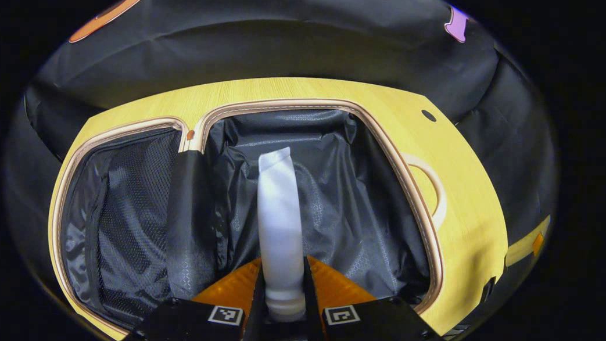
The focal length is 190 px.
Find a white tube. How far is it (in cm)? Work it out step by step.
Pixel: (280, 227)
Edges: (259, 236), (301, 233)
Span in the image = sqrt((301 - 259)^2 + (236 - 233)^2) = 42 px
Actual span: about 2.7 cm
Distance from the camera = focal length * actual span / span in the image = 190 * 2.7 / 42 = 12.2 cm
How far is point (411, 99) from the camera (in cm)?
43.1
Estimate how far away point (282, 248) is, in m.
0.111
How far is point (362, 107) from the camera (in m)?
0.229
